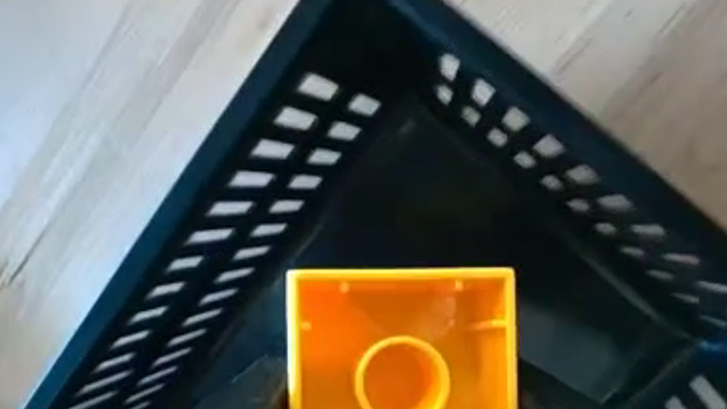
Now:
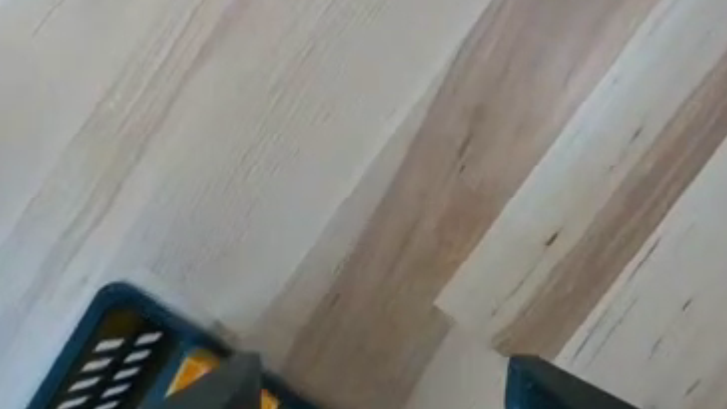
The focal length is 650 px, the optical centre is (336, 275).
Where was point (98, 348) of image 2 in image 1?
[303, 83]
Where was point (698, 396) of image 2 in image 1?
out of view
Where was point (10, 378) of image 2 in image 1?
[156, 160]
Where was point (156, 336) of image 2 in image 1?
[370, 104]
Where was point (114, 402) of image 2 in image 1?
[299, 200]
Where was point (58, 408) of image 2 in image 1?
[232, 178]
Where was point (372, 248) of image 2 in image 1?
out of view
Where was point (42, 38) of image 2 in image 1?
out of view
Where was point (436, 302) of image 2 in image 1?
out of view
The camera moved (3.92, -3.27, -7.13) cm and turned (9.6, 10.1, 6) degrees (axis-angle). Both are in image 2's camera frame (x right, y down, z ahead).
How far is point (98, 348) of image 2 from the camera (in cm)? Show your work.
Match in image 1: (303, 83)
Lens distortion: small
Corrected for the turn = (303, 83) rotated by (-9.6, -10.1, -6) degrees = (175, 204)
Parallax in y = 204 - 348 = -144 px
Pixels from centre = 204 - 275 = -71 px
Depth = (focal length * move down - pixels from centre * move ahead) / parallax = (650 * (-3.27) - (-71) * (-7.13)) / (-144) = (-2125.5 - 506.23) / (-144) = -2631.73 / (-144) = 18.3 cm
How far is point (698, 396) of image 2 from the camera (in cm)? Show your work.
Match in image 1: out of view, so can't triangulate
Depth by eye ≈ 21.7 cm
